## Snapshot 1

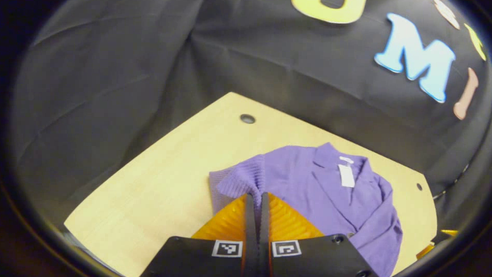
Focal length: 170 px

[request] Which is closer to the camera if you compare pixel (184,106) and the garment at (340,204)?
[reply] the garment at (340,204)
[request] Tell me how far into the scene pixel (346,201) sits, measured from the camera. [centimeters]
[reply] 37.0 cm
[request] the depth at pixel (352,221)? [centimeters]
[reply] 30.9 cm
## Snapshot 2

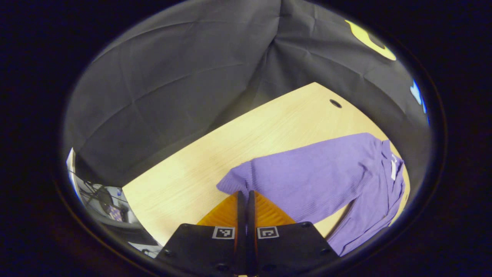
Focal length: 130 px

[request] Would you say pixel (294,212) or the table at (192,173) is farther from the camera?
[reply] the table at (192,173)
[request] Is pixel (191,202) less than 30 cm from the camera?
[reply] yes
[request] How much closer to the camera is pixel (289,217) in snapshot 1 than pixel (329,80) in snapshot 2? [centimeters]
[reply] 40.7 cm
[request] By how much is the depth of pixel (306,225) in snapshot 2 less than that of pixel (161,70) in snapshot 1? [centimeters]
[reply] 73.1 cm
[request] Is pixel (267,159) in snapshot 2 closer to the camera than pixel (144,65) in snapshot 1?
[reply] yes
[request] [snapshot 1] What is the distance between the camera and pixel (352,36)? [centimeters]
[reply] 45.2 cm
